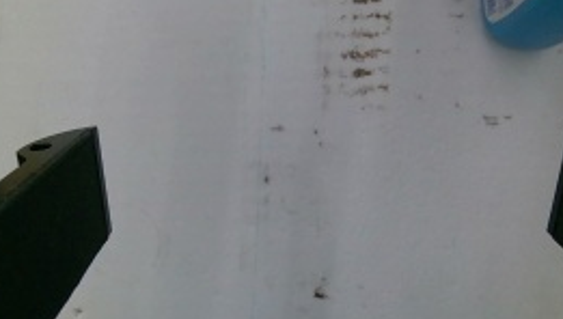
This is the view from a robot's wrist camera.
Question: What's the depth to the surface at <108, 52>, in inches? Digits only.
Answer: 11.8

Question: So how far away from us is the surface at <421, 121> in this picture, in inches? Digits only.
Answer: 10.8

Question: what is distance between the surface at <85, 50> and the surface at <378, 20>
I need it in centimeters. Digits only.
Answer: 18.8

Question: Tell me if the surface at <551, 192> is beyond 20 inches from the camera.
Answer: No

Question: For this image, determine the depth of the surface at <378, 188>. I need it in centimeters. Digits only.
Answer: 27.9

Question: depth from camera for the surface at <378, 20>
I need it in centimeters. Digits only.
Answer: 27.8

